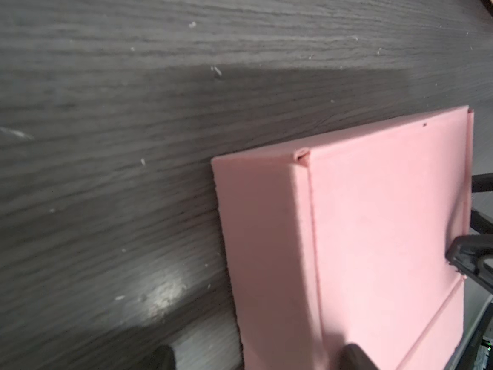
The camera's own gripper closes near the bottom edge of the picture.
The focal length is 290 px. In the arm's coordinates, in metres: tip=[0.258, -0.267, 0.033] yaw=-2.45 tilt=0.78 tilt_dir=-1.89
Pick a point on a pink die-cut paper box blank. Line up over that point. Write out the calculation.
Pink die-cut paper box blank: pixel (345, 208)
Where the gripper would land: (214, 336)
Offset right in the picture ≈ 0.017 m
Offset up in the picture ≈ 0.049 m
Picture right, in the arm's axes = (cos(yaw), sin(yaw)) = (cos(-2.45), sin(-2.45)) = (-0.770, -0.638)
Picture up, in the arm's axes = (-sin(yaw), cos(yaw)) = (0.638, -0.770)
Move = offset right × picture right + offset up × picture up = 0.017 × (-0.770, -0.638) + 0.049 × (0.638, -0.770) = (0.018, -0.049) m
Target = tip + move = (0.258, -0.267) + (0.018, -0.049) = (0.276, -0.316) m
Length of the move = √(0.018² + (-0.049)²) = 0.052 m
Lined up already (within 0.02 m)? 0.052 ≥ 0.02, so no
